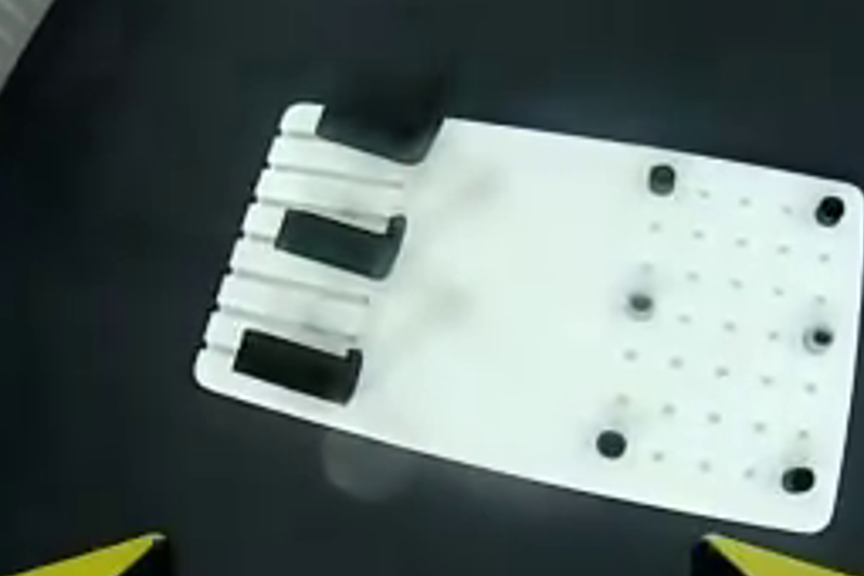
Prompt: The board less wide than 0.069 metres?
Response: nope

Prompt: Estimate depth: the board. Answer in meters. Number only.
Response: 0.31

